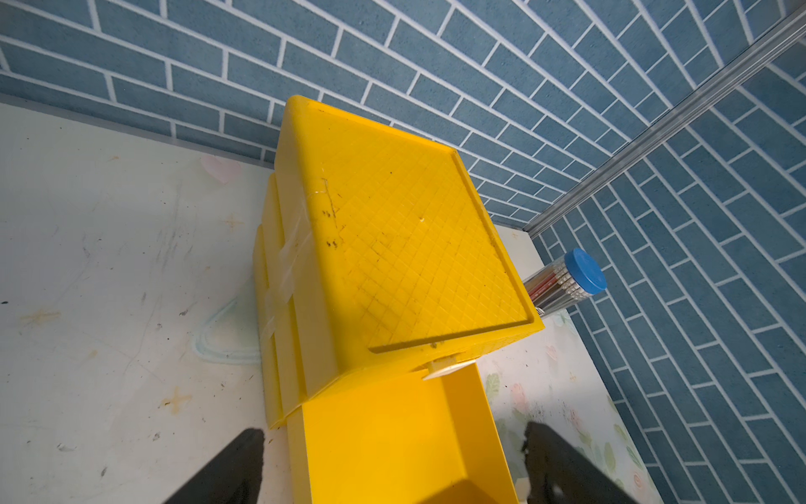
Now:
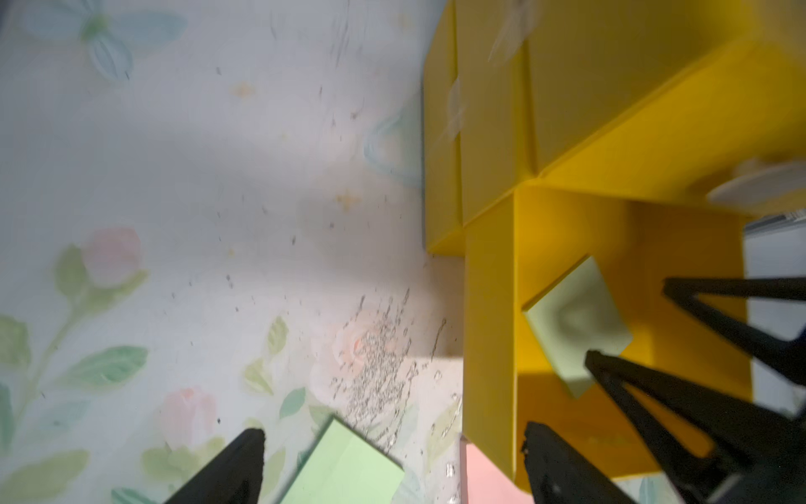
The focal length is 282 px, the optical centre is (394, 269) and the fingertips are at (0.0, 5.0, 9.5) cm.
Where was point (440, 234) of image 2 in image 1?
[274, 416]
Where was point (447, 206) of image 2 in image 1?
[274, 394]
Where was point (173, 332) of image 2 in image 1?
out of view
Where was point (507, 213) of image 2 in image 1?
[298, 424]
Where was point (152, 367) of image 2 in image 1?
out of view
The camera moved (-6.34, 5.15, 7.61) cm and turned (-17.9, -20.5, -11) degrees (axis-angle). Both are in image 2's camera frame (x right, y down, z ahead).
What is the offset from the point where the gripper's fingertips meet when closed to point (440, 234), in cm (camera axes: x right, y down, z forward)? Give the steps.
Same point in image 1: (274, 416)
Lens distortion: small
Corrected for the turn = (274, 416) rotated by (17.9, 20.5, 11) degrees = (374, 297)
Shift in x = 374 − 440 = -66 px
Pixels from centre = 374 − 394 = -20 px
Depth = (focal length × move right − pixels from centre × move ahead) ÷ shift = (282 × (-6.34) − (-20) × 7.61) ÷ (-66) = (-1787.88 − (-152.2)) ÷ (-66) = -1635.68 ÷ (-66) = 24.8 cm
Right of the camera ≈ 4.1 cm
Down from the camera ≈ -2.9 cm
Offset = (right, down, depth) − fingertips = (4.1, -2.9, 24.8) − (0.0, 5.0, 9.5) = (4.1, -7.9, 15.3) cm
Between the fingers? no
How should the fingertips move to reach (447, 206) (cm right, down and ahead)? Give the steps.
Same point in image 1: (274, 394)
Lens distortion: small, but non-square pixels can throw off triangulation
Depth ≈ 23.1 cm
Right of the camera ≈ 4.4 cm
Down from the camera ≈ -4.8 cm
Offset = (right, down, depth) − fingertips = (4.4, -4.8, 23.1) − (0.0, 5.0, 9.5) = (4.4, -9.8, 13.6) cm
Between the fingers? no
